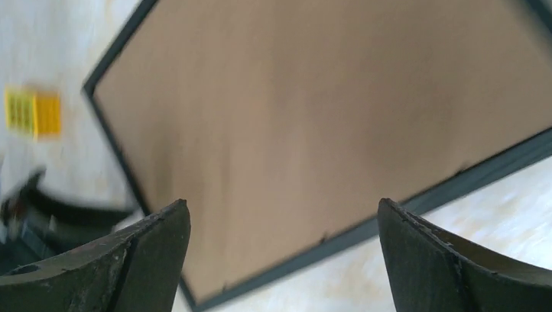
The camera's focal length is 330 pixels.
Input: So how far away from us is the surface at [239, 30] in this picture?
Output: 32.5 centimetres
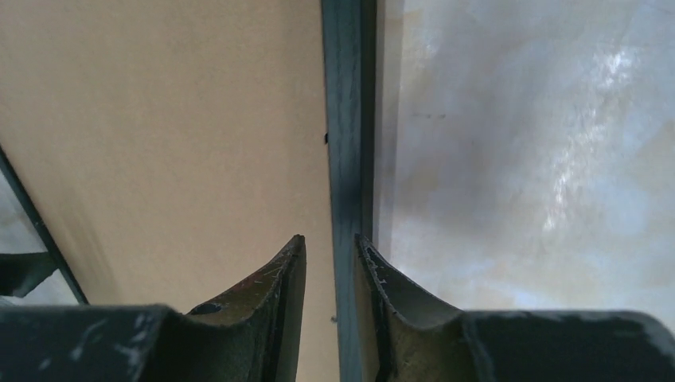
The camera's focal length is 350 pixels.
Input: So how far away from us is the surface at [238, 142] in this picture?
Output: 17.7 centimetres
